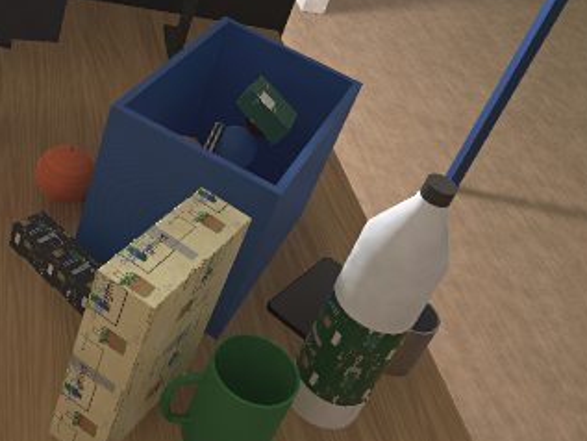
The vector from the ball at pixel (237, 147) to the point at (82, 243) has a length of 0.24 meters.
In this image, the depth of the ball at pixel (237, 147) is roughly 1.14 meters.
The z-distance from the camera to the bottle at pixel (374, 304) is 0.87 meters.
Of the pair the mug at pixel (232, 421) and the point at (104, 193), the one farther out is the point at (104, 193).
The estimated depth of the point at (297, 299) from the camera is 1.11 meters.
